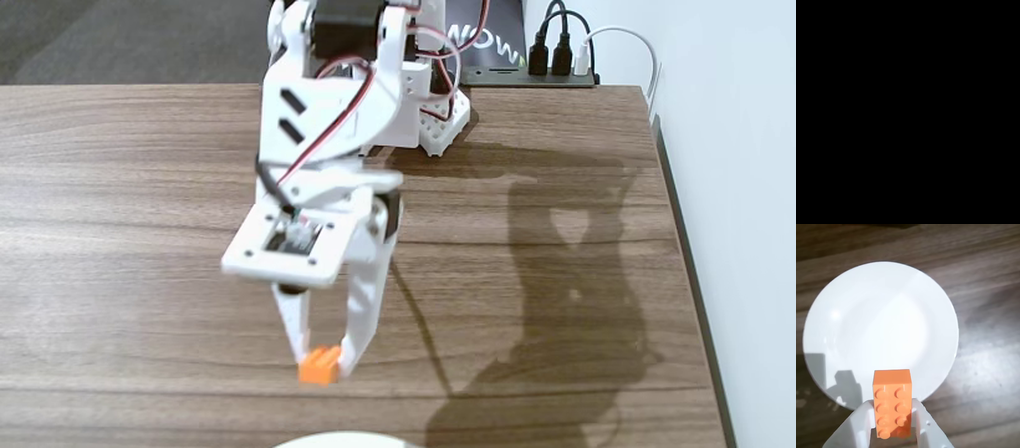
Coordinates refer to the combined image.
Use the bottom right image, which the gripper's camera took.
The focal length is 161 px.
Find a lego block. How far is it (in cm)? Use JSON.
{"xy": [891, 401], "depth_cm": 8.5}
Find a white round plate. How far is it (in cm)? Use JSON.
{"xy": [881, 329], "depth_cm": 19.8}
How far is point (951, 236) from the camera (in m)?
0.224
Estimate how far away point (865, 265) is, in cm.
20.1
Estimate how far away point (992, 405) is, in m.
0.174
